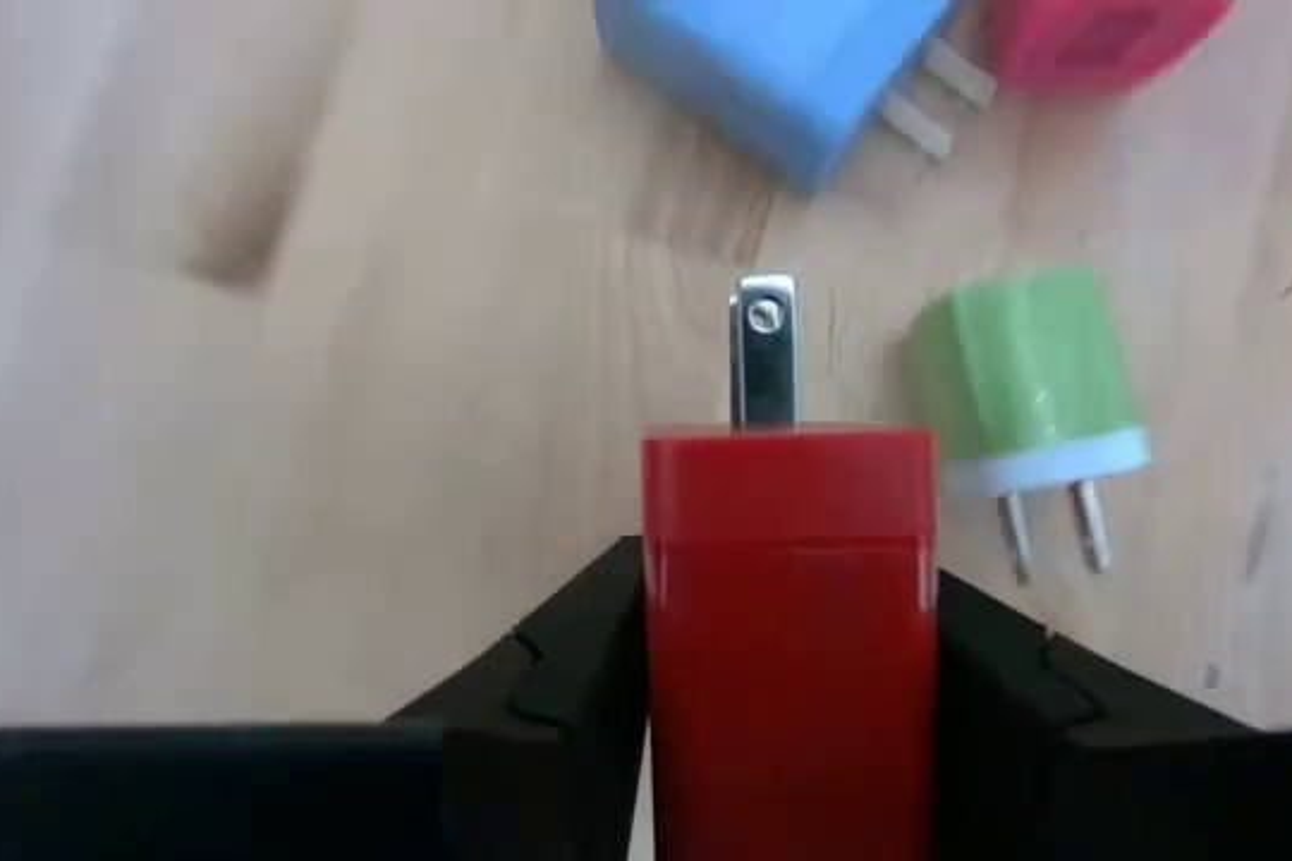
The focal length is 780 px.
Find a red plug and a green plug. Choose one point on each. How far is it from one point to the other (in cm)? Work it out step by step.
Red plug: pixel (790, 587), depth ≈ 7.1 cm
Green plug: pixel (1030, 388), depth ≈ 12.5 cm
Offset in the image plane ≈ 5.1 cm
Depth offset = 12.5 − 7.1 = 5.4 cm
Straight-line distance = √(offset in the image plane² + depth offset²) = √(5.1² + 5.4²) = 7.4 cm
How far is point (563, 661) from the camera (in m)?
0.07
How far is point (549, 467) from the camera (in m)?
0.15
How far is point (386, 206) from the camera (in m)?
0.16
